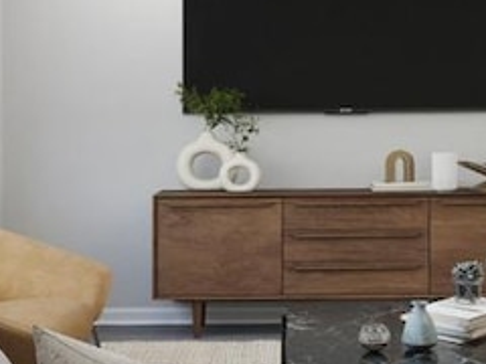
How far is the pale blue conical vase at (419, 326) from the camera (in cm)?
277.5
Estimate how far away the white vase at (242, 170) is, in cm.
461.7
